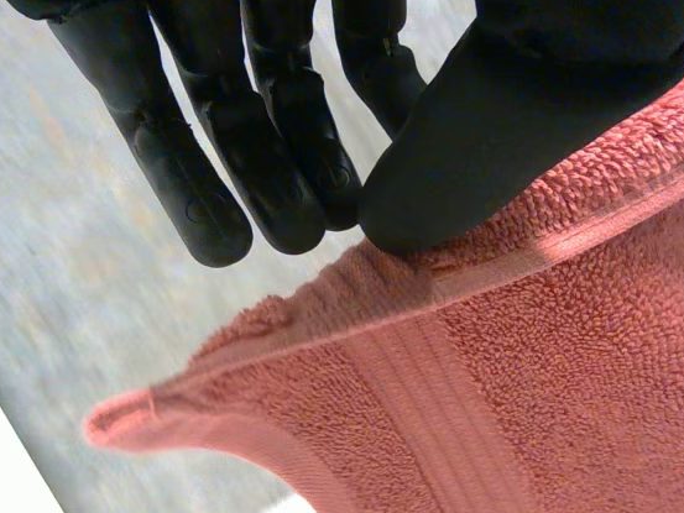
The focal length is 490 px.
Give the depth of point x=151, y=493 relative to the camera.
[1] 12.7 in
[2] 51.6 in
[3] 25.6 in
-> 3
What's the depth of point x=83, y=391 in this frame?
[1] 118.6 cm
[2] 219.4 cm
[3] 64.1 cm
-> 3
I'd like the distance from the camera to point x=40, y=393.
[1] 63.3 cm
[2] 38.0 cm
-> 1
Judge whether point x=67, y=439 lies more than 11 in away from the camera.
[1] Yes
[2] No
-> 1
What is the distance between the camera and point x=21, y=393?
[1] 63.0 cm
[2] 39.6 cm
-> 1
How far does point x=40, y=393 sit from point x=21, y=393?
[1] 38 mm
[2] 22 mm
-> 2
